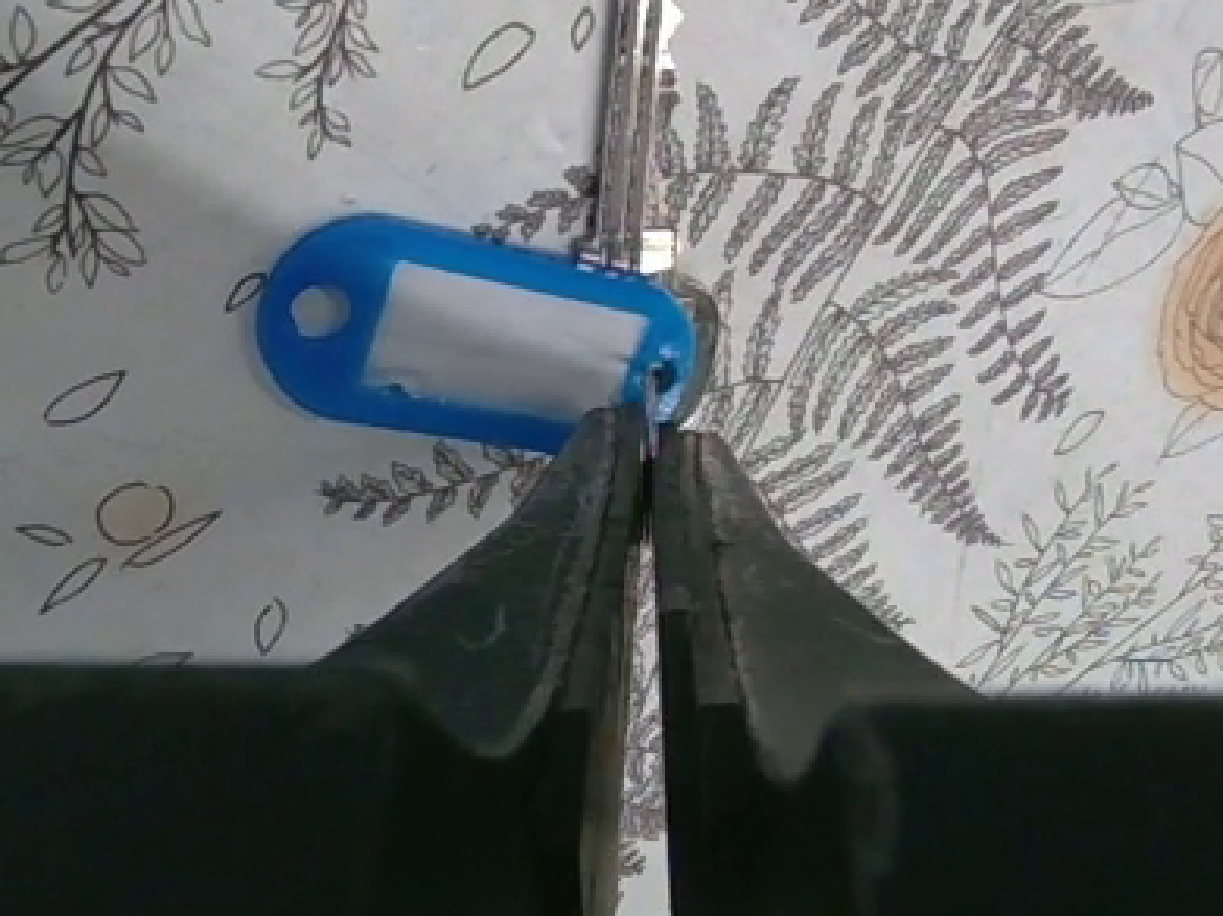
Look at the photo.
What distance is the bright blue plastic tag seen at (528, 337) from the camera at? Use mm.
147 millimetres
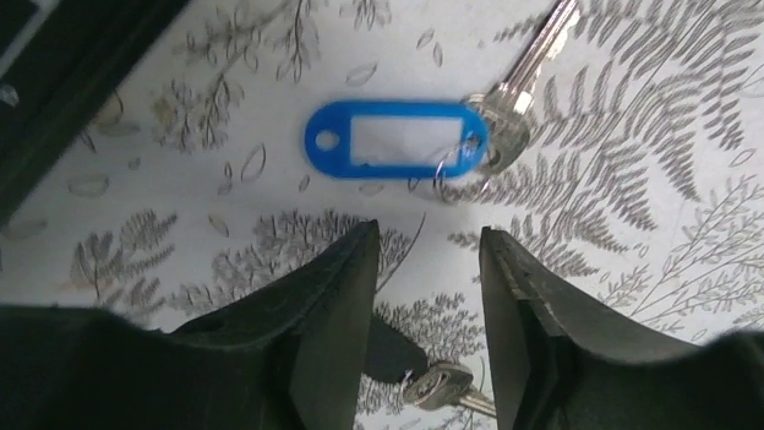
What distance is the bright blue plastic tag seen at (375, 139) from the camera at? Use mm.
139 millimetres
